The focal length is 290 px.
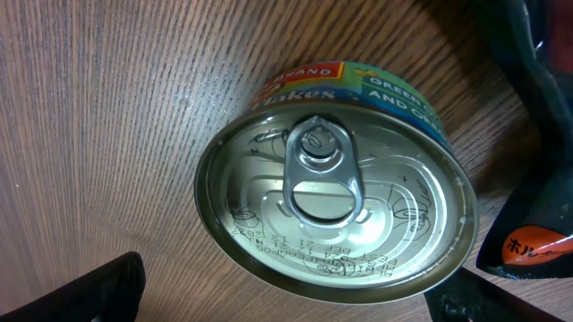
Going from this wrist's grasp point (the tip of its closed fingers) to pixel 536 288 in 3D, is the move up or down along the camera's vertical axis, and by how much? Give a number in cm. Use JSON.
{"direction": "down", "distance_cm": 1.8}

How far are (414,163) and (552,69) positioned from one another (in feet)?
0.119

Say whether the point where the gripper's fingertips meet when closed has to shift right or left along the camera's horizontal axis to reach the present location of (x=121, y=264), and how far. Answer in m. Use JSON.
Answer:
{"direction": "left", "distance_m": 0.046}

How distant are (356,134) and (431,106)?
33mm

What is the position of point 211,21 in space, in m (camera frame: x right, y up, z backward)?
(-0.022, 0.043, -0.089)

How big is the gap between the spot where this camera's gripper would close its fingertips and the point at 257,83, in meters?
0.061

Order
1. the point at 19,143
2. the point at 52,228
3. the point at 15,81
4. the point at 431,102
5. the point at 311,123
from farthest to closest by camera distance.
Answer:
the point at 52,228 → the point at 19,143 → the point at 15,81 → the point at 431,102 → the point at 311,123

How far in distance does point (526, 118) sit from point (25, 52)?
0.178 meters

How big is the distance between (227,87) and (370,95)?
0.054 meters

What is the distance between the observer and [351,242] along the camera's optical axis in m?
0.086

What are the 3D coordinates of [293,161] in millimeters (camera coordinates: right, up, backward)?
(2, 0, -73)

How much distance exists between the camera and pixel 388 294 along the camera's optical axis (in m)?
0.092

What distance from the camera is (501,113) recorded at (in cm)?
8.3

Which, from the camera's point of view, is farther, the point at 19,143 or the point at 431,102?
the point at 19,143

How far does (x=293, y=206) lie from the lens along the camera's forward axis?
0.268 feet

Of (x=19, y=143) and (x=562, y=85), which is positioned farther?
(x=19, y=143)

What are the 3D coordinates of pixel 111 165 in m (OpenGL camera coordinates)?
(-0.084, -0.002, -0.141)

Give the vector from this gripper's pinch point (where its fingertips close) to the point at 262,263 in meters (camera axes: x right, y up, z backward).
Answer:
(-0.007, -0.001, -0.007)

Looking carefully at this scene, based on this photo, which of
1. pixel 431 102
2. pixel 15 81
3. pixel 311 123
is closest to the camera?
pixel 311 123

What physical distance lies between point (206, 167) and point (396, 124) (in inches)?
1.97

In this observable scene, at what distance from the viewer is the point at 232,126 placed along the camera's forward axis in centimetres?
7.1

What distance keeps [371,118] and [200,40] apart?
0.208ft

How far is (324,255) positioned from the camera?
92 mm

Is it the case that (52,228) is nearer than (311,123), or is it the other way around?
(311,123)

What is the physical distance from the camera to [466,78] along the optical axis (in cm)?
8.1

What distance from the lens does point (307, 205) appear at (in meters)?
0.082

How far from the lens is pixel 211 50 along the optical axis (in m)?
0.094
